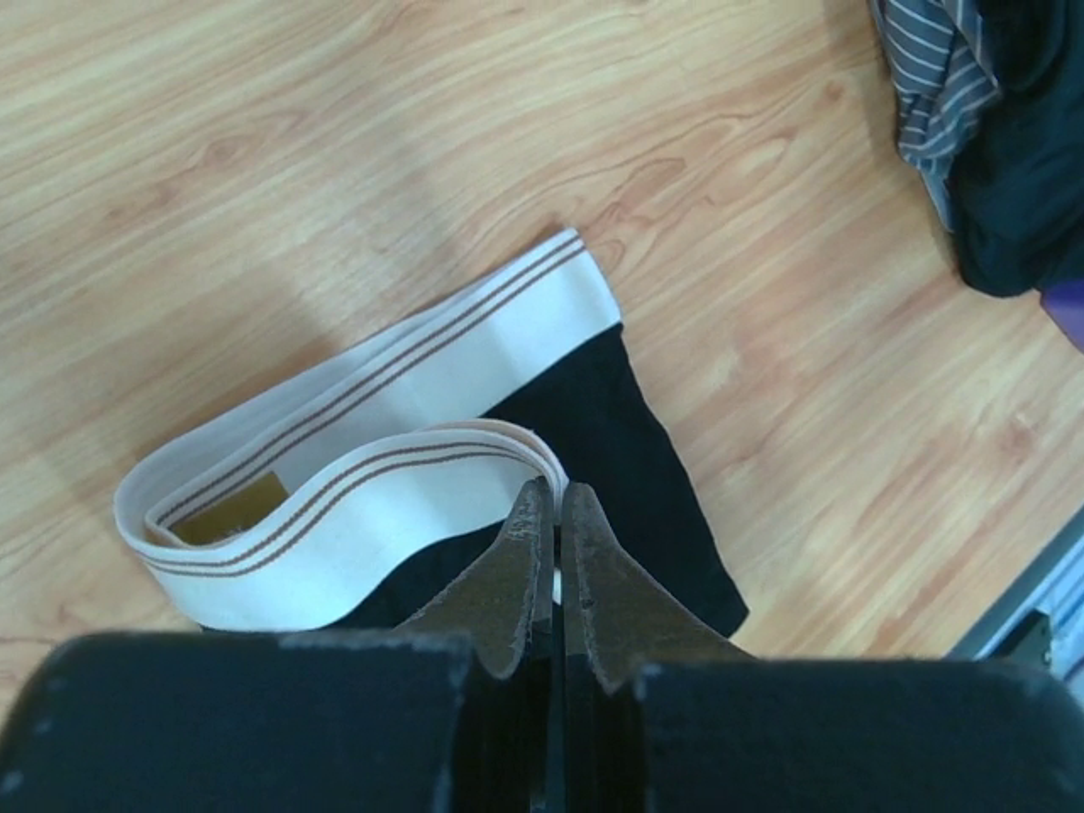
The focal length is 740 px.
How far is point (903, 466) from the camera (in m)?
0.388
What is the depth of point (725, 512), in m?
0.321
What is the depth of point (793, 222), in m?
0.295
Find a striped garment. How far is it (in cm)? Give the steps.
Position in the image: (934, 38)
Endpoints: (900, 113), (998, 94)
Size in pixels = sqrt((998 - 900)**2 + (113 - 94)**2) = 100 px
Real size ~ 4.0 cm
Depth = focal length * real size / size in pixels = 740 * 4.0 / 100 = 29.6 cm
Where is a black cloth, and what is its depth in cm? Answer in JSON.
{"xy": [580, 405], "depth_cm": 25.7}
